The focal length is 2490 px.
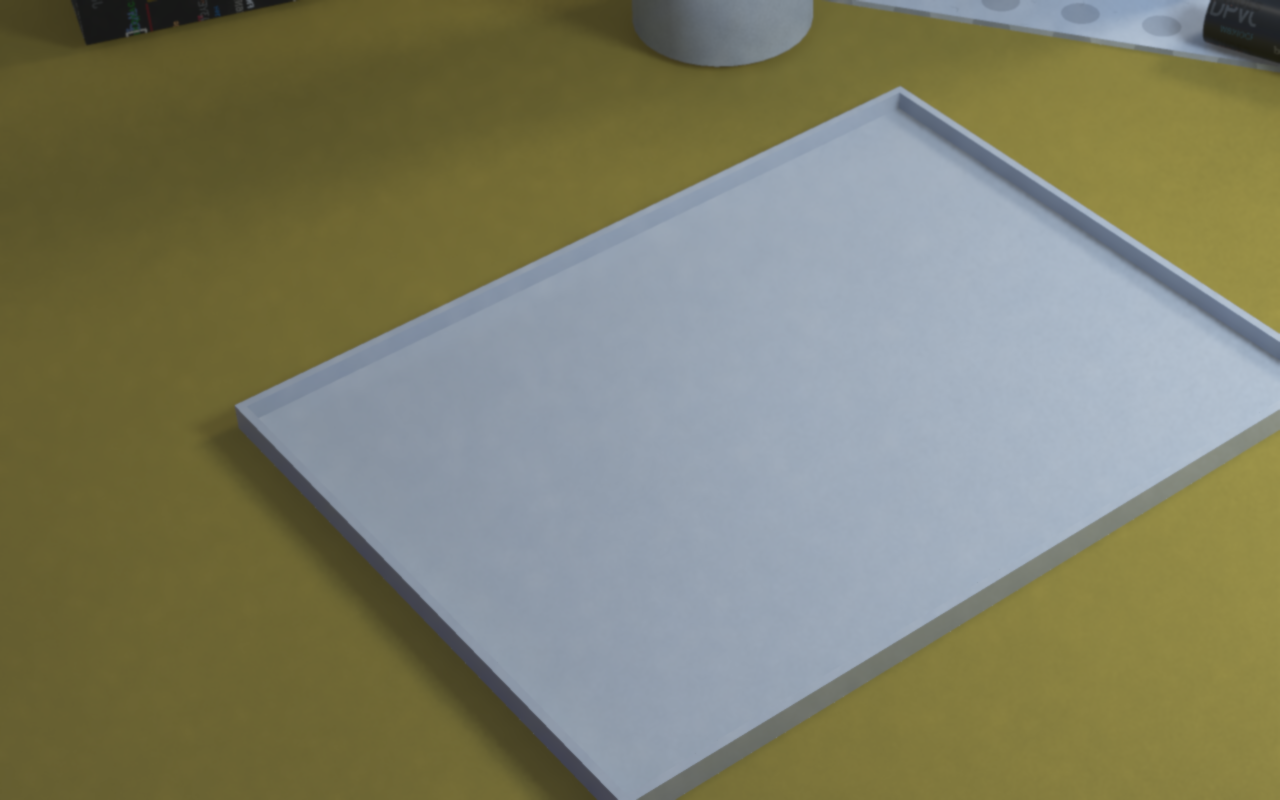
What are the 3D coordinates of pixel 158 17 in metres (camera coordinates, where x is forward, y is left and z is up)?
(1.052, 0.204, 0.162)

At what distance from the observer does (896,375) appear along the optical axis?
2.858 feet

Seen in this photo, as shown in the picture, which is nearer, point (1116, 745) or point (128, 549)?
point (1116, 745)

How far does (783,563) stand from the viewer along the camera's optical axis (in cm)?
80.3

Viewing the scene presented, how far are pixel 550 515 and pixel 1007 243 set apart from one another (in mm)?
217

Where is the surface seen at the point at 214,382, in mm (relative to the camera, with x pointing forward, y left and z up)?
(886, 151, 6)

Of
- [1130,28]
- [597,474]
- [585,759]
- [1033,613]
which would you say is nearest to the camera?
[585,759]

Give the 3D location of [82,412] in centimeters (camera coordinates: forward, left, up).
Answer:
(87.6, 19.6, -0.4)

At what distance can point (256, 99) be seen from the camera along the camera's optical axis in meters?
1.02

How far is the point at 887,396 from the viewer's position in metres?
0.86

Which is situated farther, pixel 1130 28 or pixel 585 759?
pixel 1130 28

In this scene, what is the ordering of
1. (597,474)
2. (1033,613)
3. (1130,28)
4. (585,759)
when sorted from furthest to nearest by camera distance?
(1130,28)
(597,474)
(1033,613)
(585,759)

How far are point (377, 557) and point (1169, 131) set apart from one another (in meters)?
0.38

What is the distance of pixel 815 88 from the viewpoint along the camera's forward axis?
3.318 ft

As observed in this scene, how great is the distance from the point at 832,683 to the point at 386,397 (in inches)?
8.14

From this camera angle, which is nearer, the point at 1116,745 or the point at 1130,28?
the point at 1116,745

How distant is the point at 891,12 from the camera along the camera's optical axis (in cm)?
105.2

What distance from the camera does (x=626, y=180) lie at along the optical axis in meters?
0.97

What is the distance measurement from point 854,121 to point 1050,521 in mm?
230

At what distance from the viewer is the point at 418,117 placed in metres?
1.01

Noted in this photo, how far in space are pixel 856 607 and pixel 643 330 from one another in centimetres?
15.6

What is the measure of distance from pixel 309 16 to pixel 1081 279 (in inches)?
14.25

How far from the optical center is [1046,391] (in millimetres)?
862
